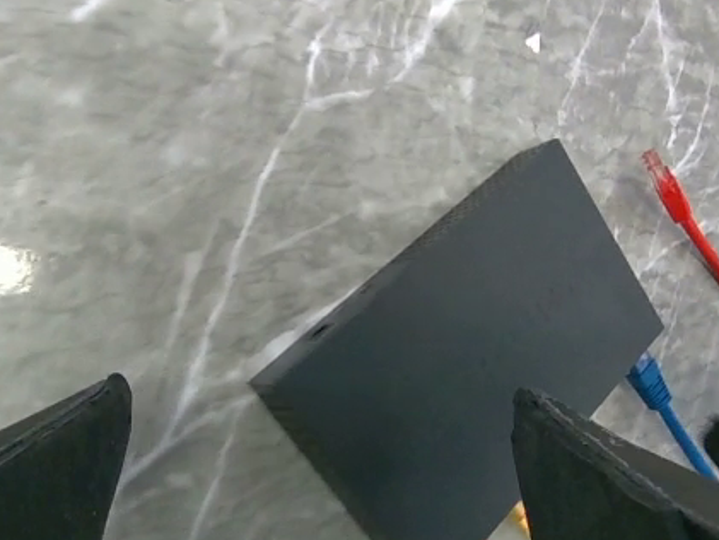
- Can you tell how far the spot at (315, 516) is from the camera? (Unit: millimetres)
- 238 mm.
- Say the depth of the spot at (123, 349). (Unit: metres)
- 0.215 m.
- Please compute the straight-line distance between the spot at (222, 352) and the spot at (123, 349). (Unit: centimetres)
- 3.3 cm.
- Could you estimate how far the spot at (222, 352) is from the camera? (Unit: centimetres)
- 23.0 cm.
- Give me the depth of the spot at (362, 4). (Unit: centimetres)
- 27.3 cm.
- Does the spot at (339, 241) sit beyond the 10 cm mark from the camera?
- Yes.
